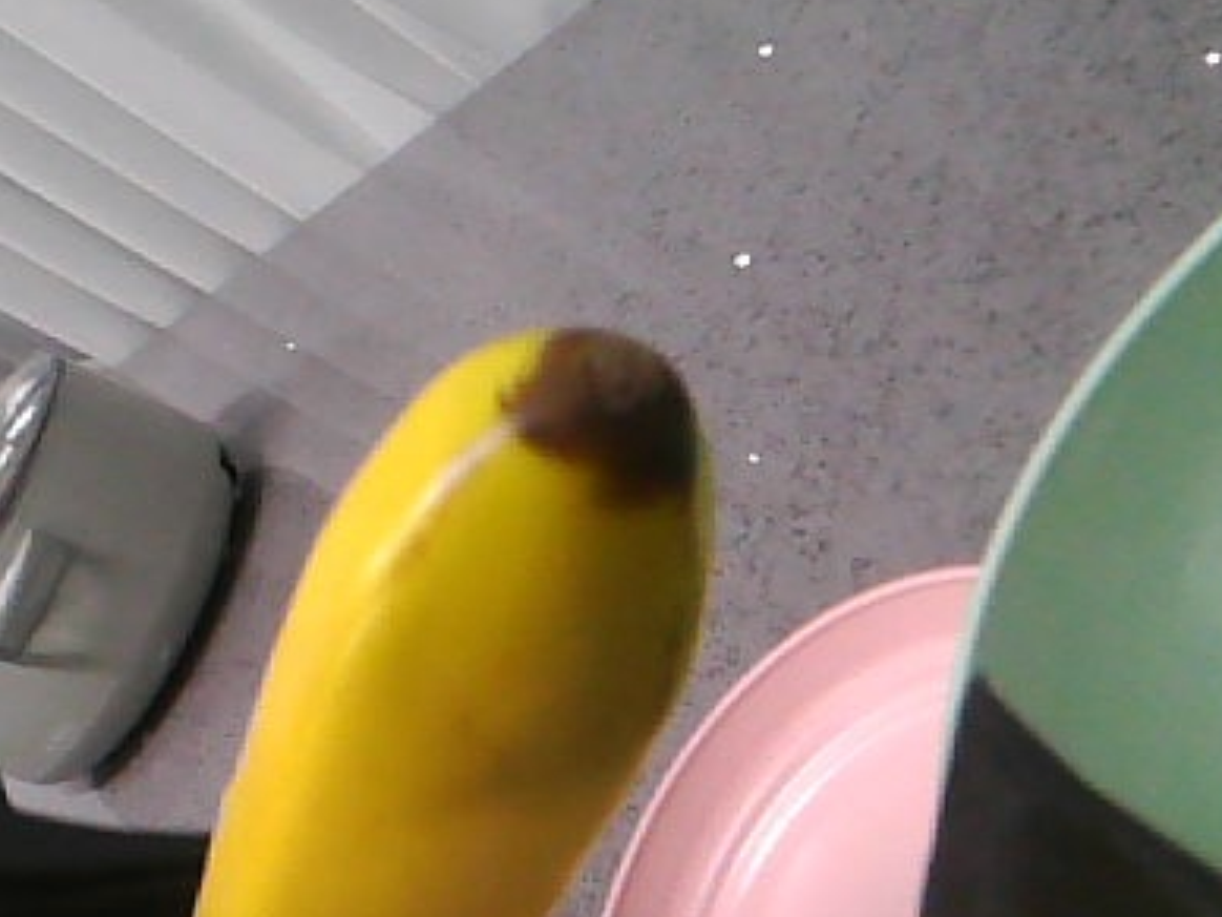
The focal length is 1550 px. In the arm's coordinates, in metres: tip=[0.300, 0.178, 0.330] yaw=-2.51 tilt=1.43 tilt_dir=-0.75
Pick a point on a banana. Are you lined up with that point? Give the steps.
Banana: pixel (496, 612)
Where the gripper would land if lowered straight down: right of the picture
Gap right in the picture ≈ 0.016 m, ignoring height (the point only appears left of the landing spot because of the viewpoint)
Gap up in the picture ≈ 0.009 m
Picture right, in the arm's axes = (cos(yaw), sin(yaw)) = (cos(-2.51), sin(-2.51)) = (-0.807, -0.590)
Picture up, in the arm's axes = (-sin(yaw), cos(yaw)) = (0.590, -0.807)
Move = gap right × picture right + gap up × picture up = 0.016 × (-0.807, -0.590) + 0.009 × (0.590, -0.807) = (-0.008, -0.017) m
Goal = tip + move = (0.300, 0.178) + (-0.008, -0.017) = (0.292, 0.161) m
Distance to move = √((-0.008)² + (-0.017)²) = 0.019 m
Lined up (within 0.02 m)? 0.019 < 0.02, so yes
